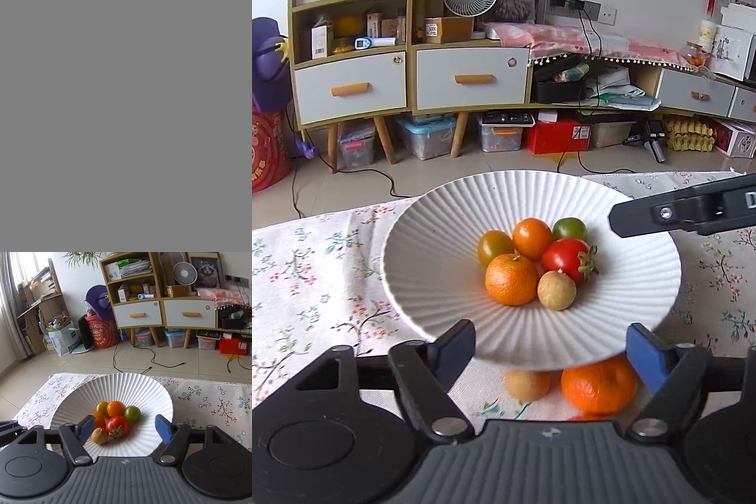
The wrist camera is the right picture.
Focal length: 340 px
Measure the orange tomato near (532, 237) to the green tomato near (569, 229), straight line.
A. 6.2 cm B. 1.6 cm C. 3.1 cm D. 0.8 cm
C
Would you mind estimating how wide the mandarin near (511, 279) is?
A. 3.5 cm B. 2.1 cm
A
Give me the width of the small tan fruit near (556, 290), please.
A. 0.3 cm B. 1.2 cm C. 2.5 cm D. 0.6 cm
C
